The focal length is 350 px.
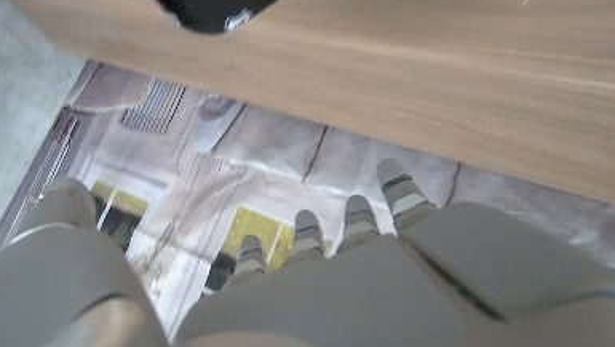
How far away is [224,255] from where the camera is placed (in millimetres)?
508

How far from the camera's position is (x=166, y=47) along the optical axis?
55.3 centimetres

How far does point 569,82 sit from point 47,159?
86.3 cm

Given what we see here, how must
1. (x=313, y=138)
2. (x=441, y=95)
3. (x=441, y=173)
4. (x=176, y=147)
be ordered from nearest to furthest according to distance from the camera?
(x=441, y=95), (x=441, y=173), (x=313, y=138), (x=176, y=147)

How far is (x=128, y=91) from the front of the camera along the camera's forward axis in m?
0.715

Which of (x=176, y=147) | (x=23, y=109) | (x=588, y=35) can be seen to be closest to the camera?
(x=588, y=35)

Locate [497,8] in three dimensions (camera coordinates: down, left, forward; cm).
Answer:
(-11.3, -13.7, 29.7)

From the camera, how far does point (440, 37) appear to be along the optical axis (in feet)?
1.112

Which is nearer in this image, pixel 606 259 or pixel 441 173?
pixel 606 259

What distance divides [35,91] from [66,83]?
0.080 m

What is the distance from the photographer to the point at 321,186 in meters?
0.521

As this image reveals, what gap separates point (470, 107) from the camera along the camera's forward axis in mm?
400

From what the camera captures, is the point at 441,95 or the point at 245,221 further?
the point at 245,221

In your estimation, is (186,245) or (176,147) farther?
(176,147)

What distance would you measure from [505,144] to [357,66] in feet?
0.578

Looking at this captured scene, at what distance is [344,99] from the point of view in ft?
1.570

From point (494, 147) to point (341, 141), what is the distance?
0.626 ft

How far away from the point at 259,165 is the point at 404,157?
0.212m

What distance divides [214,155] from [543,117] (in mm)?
440

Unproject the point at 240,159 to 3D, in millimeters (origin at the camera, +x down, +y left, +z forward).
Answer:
(-22, 115, 582)

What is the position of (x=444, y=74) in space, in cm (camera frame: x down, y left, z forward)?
(-8.8, -12.7, 37.4)

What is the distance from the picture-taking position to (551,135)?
391 millimetres

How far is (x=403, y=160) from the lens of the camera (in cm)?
51.6
